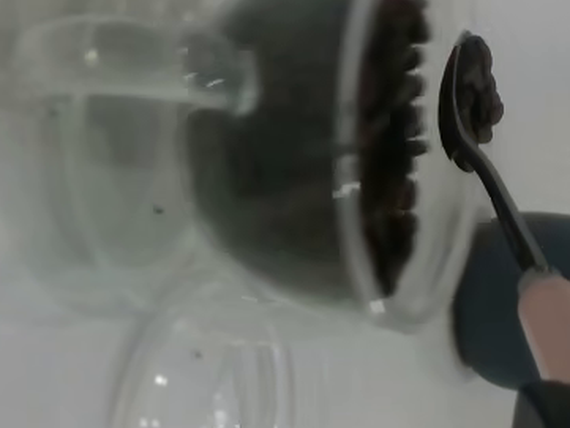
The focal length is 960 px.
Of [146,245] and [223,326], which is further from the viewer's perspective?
[223,326]

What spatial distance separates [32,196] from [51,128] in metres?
0.02

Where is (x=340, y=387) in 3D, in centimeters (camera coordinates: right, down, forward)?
(2.2, 7.0, 38.8)

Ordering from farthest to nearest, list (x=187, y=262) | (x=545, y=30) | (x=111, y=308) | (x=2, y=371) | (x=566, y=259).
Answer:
(x=545, y=30) > (x=566, y=259) > (x=187, y=262) > (x=111, y=308) > (x=2, y=371)

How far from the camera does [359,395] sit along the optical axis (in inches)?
15.93

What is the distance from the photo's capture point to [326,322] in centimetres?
37.5

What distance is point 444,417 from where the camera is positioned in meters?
0.50

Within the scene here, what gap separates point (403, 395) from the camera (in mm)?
448

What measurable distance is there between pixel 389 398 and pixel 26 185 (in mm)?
249

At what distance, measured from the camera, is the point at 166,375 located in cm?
28.0

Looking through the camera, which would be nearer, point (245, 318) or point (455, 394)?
point (245, 318)

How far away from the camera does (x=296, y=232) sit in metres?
0.20

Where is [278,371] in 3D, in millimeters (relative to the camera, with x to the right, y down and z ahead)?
(-2, 56, 341)

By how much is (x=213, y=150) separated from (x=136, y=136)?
5.2 cm

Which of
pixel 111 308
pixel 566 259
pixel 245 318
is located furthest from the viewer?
pixel 566 259

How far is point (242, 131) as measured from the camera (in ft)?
0.66

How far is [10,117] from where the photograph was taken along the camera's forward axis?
0.730 feet

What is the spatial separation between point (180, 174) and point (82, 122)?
32mm

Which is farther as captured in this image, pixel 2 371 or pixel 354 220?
pixel 2 371

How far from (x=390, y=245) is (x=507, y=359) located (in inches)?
11.13

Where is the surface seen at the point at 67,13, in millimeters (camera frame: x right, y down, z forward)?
(-54, -50, 240)

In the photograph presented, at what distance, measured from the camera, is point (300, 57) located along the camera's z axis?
0.20m

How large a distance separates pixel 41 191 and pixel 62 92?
0.080ft
